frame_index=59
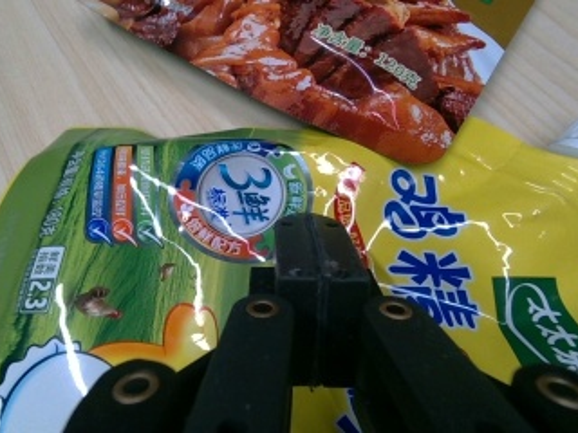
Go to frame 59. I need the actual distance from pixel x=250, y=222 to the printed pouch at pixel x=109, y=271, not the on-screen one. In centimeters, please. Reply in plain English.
distance from pixel x=250, y=222 to the printed pouch at pixel x=109, y=271 is roughly 4.3 cm
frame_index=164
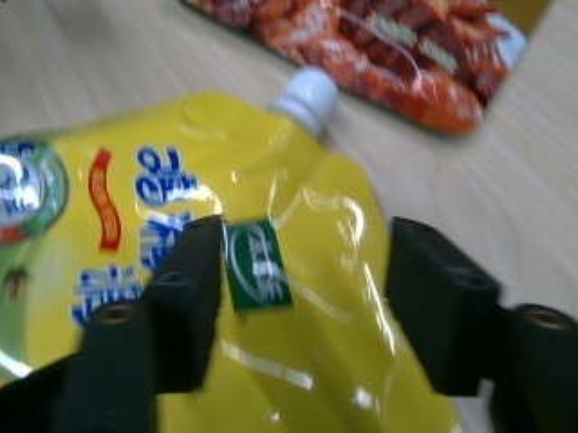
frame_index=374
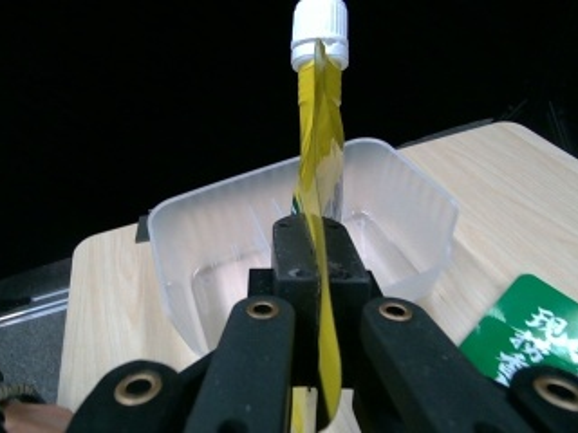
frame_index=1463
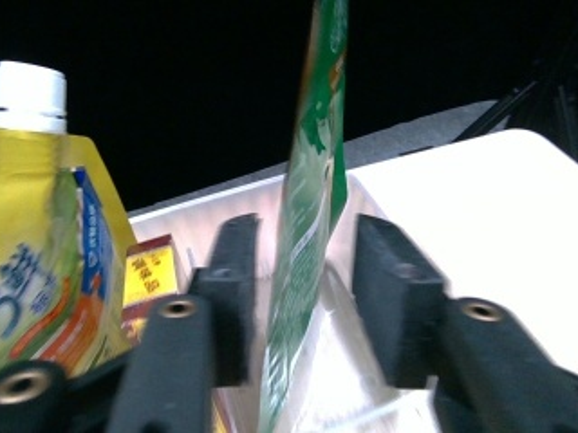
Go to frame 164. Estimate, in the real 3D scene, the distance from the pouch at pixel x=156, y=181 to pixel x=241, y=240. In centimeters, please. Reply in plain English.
Measured in 3D, the distance from the pouch at pixel x=156, y=181 to pixel x=241, y=240 is 3.7 cm.
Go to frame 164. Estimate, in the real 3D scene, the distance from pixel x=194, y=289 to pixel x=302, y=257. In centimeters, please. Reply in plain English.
In the real scene, pixel x=194, y=289 and pixel x=302, y=257 are separated by 6.3 cm, point to point.
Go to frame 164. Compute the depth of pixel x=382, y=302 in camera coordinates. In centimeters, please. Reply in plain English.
Measured from the camera, pixel x=382, y=302 is 12.6 cm away.
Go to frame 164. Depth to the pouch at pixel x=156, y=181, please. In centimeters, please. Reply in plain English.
The camera is separated from the pouch at pixel x=156, y=181 by 13.4 cm.
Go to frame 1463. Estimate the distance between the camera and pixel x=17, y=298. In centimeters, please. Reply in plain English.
Pixel x=17, y=298 has a depth from the camera of 12.7 cm.
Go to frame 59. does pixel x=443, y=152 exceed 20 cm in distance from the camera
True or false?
False.
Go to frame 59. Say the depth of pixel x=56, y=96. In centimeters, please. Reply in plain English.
The depth at pixel x=56, y=96 is 15.0 cm.
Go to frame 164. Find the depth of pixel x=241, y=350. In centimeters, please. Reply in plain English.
Looking through the camera, pixel x=241, y=350 is about 11.3 cm away.
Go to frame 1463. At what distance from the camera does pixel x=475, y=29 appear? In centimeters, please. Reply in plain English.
The depth of pixel x=475, y=29 is 107.2 cm.
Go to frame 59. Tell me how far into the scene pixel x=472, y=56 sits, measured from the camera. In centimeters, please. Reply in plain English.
Pixel x=472, y=56 sits 14.9 cm from the camera.
